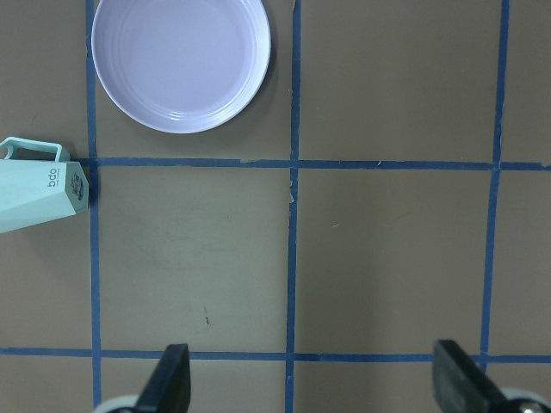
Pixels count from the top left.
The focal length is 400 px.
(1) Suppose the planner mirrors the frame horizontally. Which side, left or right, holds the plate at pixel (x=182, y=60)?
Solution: right
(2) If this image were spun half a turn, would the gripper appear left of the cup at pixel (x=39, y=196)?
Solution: yes
